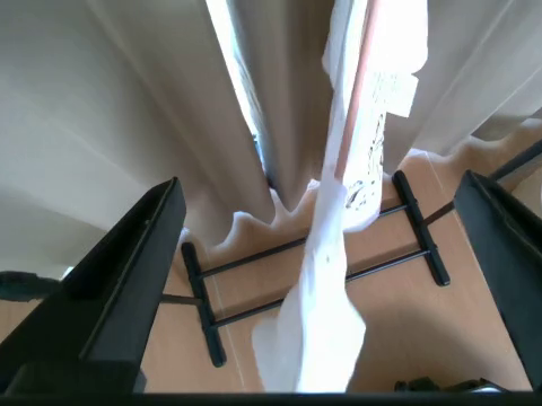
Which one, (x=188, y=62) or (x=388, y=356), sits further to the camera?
(x=388, y=356)

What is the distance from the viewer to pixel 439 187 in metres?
1.280

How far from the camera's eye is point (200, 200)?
3.203 feet

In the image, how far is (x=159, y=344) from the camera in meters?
1.223

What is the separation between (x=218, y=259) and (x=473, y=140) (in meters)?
1.028

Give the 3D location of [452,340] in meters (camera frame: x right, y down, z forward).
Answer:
(0.579, 0.438, 1.132)

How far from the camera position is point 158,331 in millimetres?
1228

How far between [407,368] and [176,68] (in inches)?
42.70

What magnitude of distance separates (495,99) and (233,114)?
726mm

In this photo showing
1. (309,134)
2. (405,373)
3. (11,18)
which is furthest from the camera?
(405,373)

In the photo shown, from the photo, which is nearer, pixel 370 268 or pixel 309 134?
pixel 309 134

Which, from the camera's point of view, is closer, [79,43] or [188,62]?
[79,43]

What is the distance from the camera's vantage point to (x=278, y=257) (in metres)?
1.270

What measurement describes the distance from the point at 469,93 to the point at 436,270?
571 millimetres

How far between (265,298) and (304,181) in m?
0.413

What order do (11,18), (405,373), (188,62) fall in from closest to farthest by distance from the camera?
(11,18)
(188,62)
(405,373)

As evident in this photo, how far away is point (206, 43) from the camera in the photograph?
47.7 cm

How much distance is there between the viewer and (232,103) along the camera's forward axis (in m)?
0.611

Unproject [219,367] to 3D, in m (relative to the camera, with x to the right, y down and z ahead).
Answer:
(-0.160, 0.521, 1.176)

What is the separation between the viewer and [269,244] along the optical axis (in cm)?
129.1

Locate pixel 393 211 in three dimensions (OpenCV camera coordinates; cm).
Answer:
(43.3, 2.9, 126.9)

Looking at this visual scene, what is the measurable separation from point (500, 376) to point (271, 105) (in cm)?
109.5

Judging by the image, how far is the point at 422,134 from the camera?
46.42 inches
